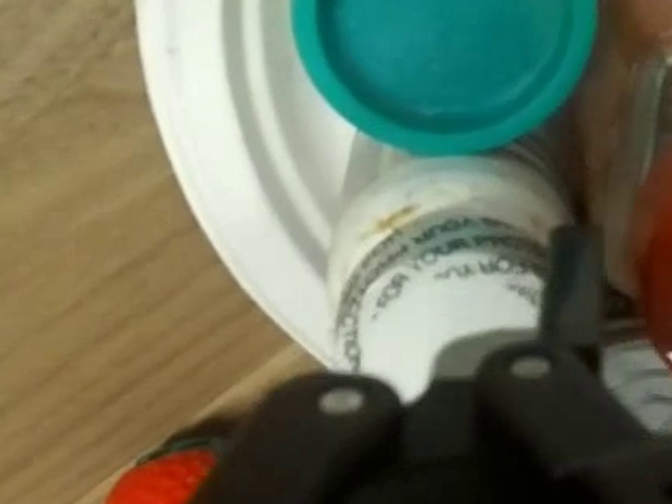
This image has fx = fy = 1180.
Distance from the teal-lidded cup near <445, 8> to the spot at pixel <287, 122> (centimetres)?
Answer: 6.5 centimetres
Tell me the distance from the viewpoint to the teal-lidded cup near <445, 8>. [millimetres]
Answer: 198 millimetres
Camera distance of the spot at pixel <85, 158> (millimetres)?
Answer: 277 millimetres
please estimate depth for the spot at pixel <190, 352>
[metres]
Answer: 0.300 metres
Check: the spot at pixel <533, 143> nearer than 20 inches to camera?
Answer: yep
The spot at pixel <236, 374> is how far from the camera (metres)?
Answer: 0.302 metres
